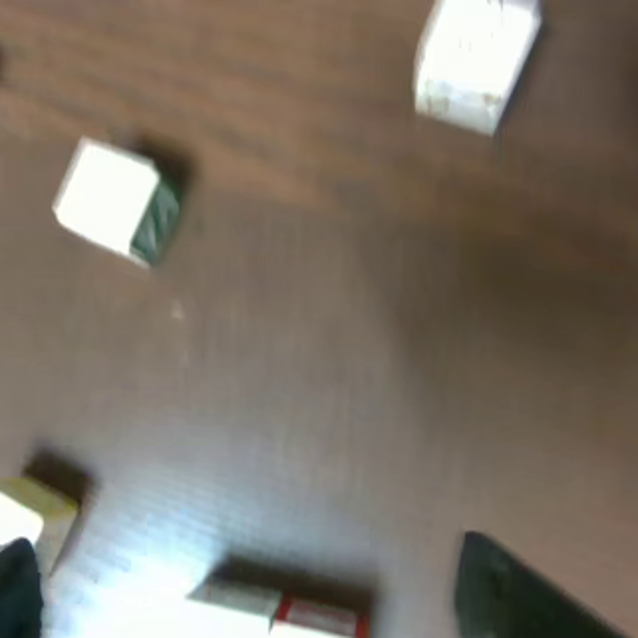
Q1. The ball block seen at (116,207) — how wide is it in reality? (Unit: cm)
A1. approx. 4.2 centimeters

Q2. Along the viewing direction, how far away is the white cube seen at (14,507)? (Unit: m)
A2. approx. 0.226 meters

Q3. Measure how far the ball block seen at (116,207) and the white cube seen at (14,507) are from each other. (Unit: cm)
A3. approx. 11.1 centimeters

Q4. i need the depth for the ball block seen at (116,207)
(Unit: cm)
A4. approx. 22.6 centimeters

